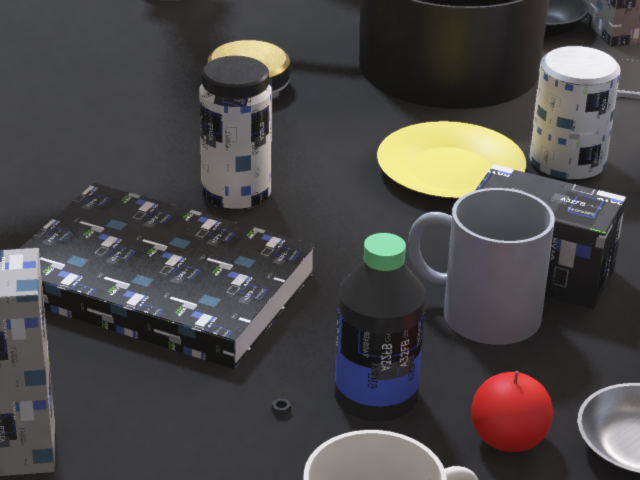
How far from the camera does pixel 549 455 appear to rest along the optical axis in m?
1.134

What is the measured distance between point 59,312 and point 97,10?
583 mm

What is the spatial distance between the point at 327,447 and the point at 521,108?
696mm

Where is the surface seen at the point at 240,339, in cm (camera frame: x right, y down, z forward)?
(-6.3, 7.9, 121.1)

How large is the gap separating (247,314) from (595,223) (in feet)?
0.971

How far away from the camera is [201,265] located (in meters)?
1.278

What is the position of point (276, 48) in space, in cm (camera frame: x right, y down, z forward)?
(-4.6, -20.0, 160.2)

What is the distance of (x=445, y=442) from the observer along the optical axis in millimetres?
1143

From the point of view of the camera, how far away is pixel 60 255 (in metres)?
1.285

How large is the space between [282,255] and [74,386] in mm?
216

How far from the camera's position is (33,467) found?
3.607 ft

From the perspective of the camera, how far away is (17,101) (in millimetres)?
1564

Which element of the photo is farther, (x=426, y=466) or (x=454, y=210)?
(x=454, y=210)

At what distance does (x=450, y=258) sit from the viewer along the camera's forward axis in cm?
123.8

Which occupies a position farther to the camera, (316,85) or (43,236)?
(316,85)

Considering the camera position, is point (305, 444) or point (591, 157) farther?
point (591, 157)

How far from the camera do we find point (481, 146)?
4.905ft
